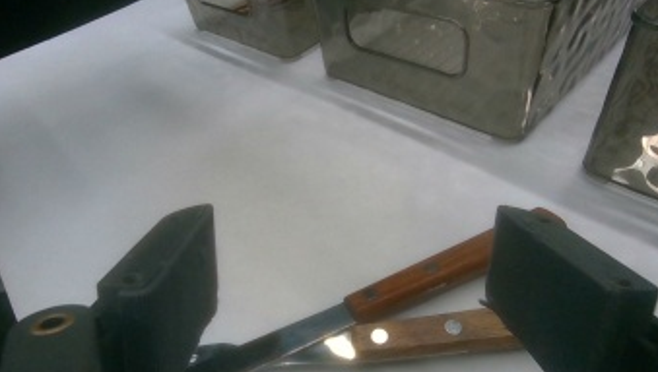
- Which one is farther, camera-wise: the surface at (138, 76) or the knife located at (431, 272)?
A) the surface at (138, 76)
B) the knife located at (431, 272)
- A) the surface at (138, 76)
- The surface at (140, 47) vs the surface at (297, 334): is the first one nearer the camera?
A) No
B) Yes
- A) No
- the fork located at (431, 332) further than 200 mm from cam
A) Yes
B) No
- B) No
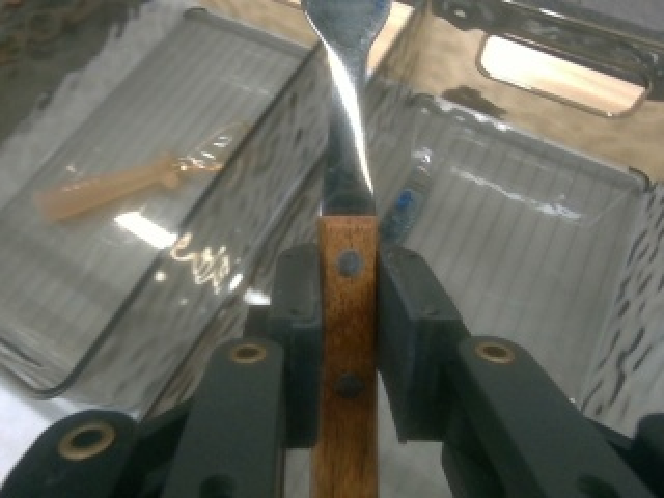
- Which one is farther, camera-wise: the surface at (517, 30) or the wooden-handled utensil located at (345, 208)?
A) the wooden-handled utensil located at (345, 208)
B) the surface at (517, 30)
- B) the surface at (517, 30)
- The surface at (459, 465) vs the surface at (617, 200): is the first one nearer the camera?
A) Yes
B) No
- A) Yes
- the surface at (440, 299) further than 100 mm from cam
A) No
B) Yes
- A) No
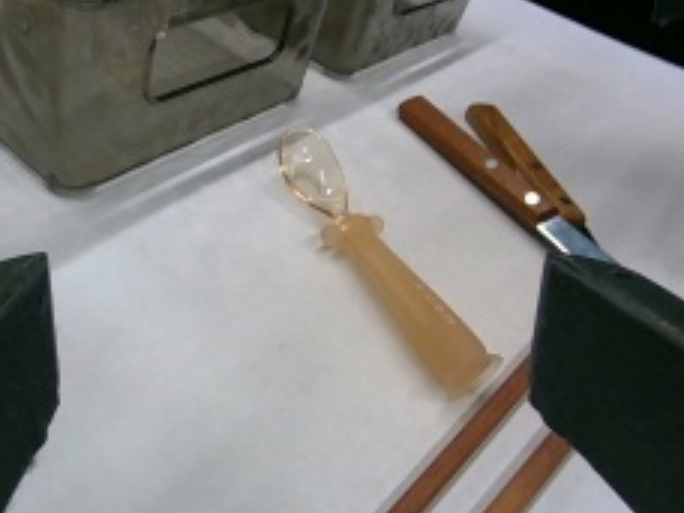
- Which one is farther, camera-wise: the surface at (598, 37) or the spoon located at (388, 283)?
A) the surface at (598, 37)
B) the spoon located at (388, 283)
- A) the surface at (598, 37)
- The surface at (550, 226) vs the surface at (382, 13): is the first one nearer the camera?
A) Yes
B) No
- A) Yes
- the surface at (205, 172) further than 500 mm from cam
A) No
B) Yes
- A) No
